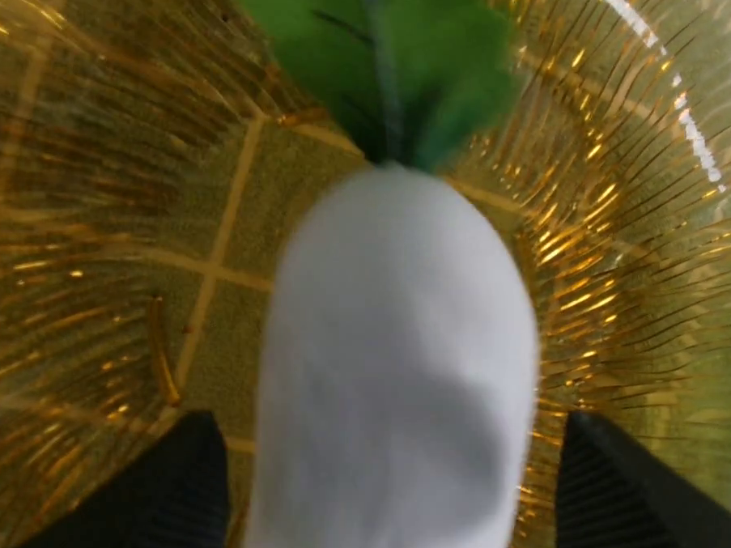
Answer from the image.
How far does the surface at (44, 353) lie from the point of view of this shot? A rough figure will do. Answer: 16 centimeters.
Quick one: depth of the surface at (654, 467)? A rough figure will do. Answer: 9 centimeters.
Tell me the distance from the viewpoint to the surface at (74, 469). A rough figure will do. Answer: 17 centimeters.
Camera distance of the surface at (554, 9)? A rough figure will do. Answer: 19 centimeters.
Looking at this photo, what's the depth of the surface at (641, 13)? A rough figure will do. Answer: 18 centimeters.
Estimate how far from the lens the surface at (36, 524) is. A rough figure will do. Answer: 16 centimeters.
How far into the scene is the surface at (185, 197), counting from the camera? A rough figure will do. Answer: 17 centimeters.
